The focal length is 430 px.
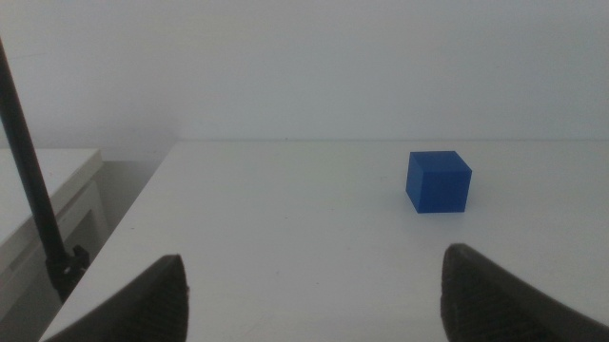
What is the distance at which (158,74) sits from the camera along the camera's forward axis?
61.0 centimetres

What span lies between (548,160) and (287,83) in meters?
0.370

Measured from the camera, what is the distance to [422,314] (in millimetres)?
338

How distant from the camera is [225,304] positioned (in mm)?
350

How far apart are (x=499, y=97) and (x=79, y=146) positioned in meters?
0.627

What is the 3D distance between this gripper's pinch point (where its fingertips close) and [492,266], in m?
0.045

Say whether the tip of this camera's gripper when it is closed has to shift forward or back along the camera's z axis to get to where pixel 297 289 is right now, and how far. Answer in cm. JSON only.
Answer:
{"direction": "forward", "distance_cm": 24.5}

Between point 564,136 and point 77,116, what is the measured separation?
72.0cm

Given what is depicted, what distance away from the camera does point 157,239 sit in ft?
1.414

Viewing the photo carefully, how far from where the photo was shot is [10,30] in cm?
58.6

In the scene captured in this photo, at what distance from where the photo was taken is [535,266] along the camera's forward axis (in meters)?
0.388

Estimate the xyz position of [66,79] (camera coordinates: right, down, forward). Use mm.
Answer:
(-338, -131, 616)

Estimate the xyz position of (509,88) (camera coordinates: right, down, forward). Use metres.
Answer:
(0.288, -0.116, 0.608)

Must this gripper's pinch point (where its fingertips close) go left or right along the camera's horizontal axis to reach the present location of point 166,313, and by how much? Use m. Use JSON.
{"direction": "left", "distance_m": 0.037}

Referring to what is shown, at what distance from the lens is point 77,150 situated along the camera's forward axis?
0.618 meters

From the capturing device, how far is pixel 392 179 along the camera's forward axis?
0.539 meters

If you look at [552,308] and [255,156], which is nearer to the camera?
[552,308]

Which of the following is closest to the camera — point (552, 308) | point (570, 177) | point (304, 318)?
point (552, 308)

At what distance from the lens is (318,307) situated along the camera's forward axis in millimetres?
346

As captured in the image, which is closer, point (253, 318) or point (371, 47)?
point (253, 318)

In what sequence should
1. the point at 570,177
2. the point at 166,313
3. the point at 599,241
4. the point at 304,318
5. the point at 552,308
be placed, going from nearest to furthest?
1. the point at 552,308
2. the point at 166,313
3. the point at 304,318
4. the point at 599,241
5. the point at 570,177

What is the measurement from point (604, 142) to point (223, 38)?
1.864ft

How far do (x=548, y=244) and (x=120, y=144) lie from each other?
583 mm

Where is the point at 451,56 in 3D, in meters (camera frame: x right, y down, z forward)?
(0.200, -0.156, 0.589)

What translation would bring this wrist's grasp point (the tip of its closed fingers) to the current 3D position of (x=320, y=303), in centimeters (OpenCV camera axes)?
(0.9, 7.6, 23.0)

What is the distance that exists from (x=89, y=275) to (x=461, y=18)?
0.523 meters

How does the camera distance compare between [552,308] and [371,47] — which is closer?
[552,308]
